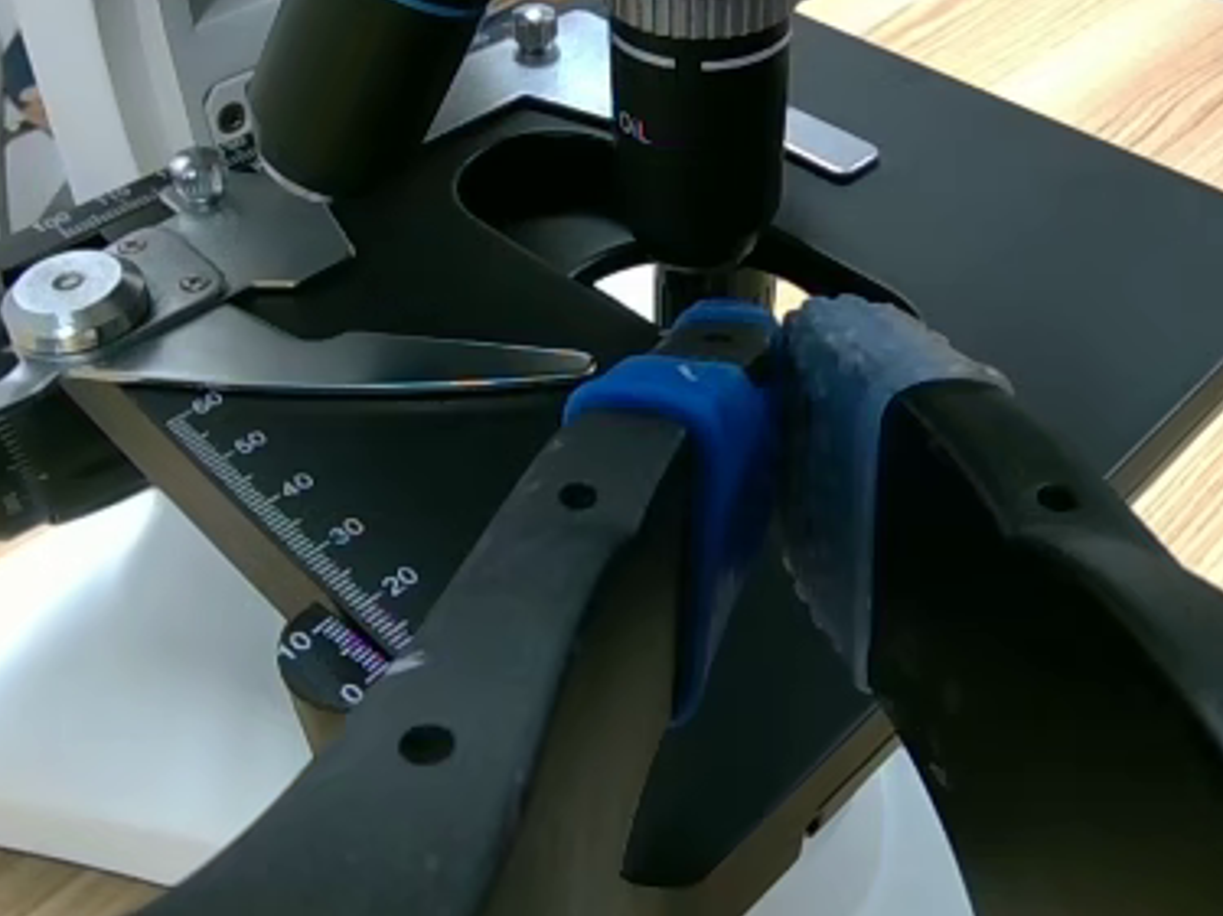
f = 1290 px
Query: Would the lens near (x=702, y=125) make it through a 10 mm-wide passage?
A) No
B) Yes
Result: A) No
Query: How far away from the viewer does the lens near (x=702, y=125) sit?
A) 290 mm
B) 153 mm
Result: B) 153 mm
